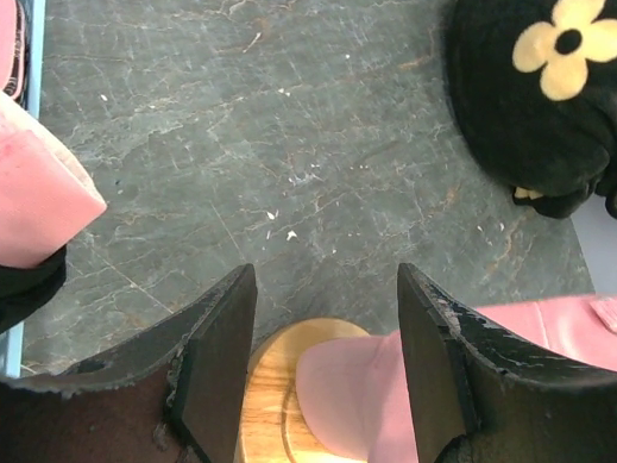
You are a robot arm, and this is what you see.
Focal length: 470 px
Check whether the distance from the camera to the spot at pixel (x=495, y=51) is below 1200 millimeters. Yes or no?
yes
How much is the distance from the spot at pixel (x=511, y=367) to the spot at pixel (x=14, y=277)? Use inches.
6.0 inches
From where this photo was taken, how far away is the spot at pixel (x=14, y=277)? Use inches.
6.1 inches
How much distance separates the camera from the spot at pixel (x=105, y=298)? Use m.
0.321 meters
